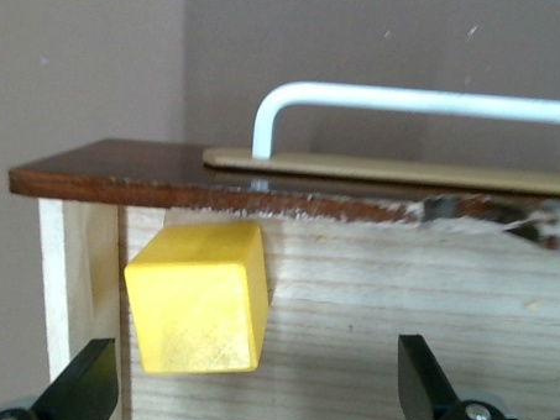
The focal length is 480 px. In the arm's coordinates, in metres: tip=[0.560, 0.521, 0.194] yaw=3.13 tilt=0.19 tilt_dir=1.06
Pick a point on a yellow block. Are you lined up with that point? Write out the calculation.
Yellow block: pixel (197, 283)
Where the gripper would land: (280, 248)
Gap right in the picture ≈ -0.027 m
Gap up in the picture ≈ 0.010 m (as if seen from straight overhead; perspective puts the point's pixel below the landing spot)
Picture right, in the arm's axes = (cos(yaw), sin(yaw)) = (cos(3.13), sin(3.13)) = (-1.000, 0.012)
Picture up, in the arm's axes = (-sin(yaw), cos(yaw)) = (-0.012, -1.000)
Move = gap right × picture right + gap up × picture up = -0.027 × (-1.000, 0.012) + 0.010 × (-0.012, -1.000) = (0.027, -0.010) m
Goal = tip + move = (0.560, 0.521) + (0.027, -0.010) = (0.587, 0.511) m
Length of the move = √(0.027² + (-0.010)²) = 0.029 m
Lined up (within 0.02 m)? 0.029 ≥ 0.02, so no
